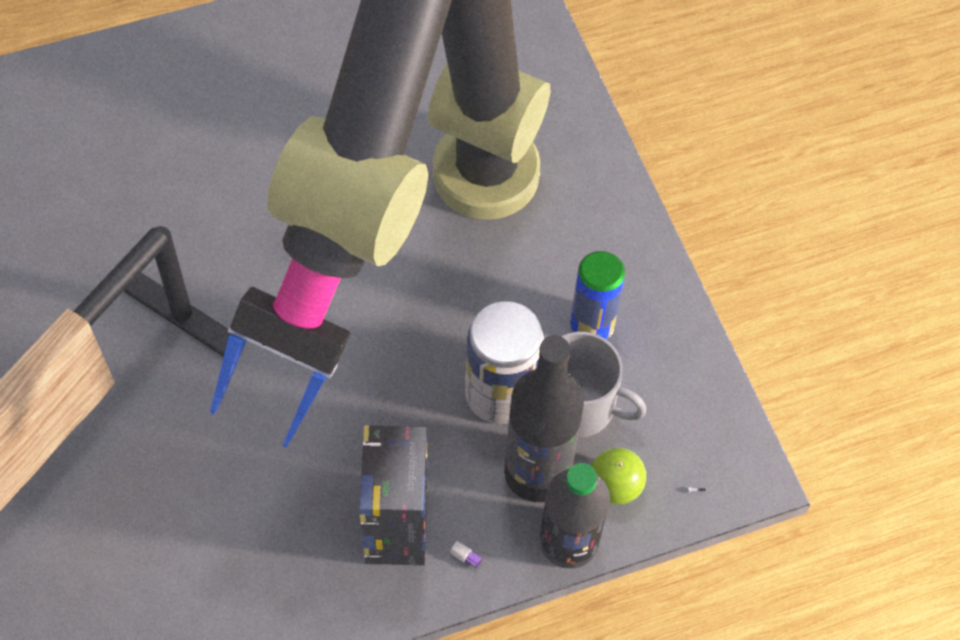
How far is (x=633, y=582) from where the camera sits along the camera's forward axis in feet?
8.90

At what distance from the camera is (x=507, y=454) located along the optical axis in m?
1.73

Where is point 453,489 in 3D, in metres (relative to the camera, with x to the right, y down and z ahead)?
(-0.030, 0.192, 1.782)

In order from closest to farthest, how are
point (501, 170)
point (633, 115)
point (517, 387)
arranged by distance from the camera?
point (517, 387)
point (501, 170)
point (633, 115)

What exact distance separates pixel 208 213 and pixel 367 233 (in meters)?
0.61

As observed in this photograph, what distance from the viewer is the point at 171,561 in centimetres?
173.3

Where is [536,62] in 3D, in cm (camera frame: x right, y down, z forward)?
(7.4, -33.9, 207.7)

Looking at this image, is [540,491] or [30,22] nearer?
[540,491]

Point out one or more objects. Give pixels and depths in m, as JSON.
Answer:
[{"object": "can", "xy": [597, 294], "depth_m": 1.768}, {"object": "bottle", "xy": [574, 516], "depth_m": 1.624}]

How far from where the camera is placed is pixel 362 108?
1.39m

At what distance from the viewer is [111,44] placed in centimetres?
207.4

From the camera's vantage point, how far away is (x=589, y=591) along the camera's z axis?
2.70m

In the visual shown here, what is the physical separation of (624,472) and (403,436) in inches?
10.34

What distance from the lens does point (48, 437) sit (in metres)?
1.70

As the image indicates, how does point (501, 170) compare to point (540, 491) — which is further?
point (501, 170)

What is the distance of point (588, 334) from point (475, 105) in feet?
0.94

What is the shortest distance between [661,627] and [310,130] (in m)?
1.51

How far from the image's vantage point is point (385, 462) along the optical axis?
5.317 ft
